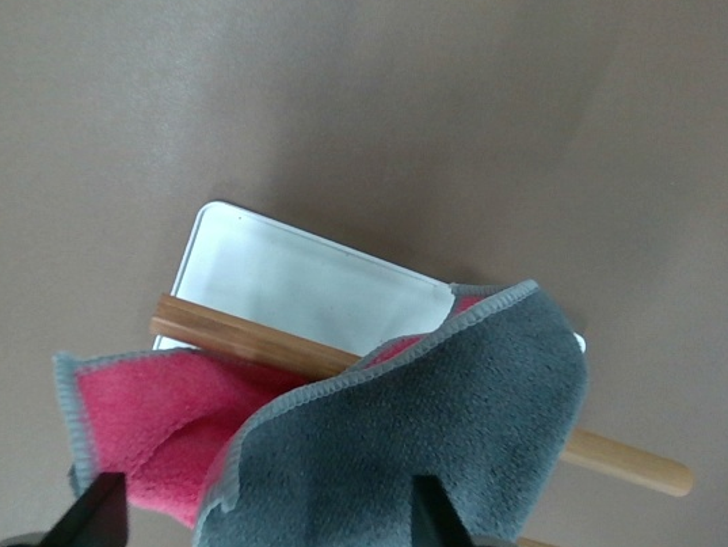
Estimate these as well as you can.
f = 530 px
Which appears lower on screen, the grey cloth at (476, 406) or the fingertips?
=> The fingertips
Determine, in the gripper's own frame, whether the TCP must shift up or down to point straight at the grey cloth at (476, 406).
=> Up
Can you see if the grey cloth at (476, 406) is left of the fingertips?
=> No
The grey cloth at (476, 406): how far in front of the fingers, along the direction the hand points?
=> 0.7 centimeters
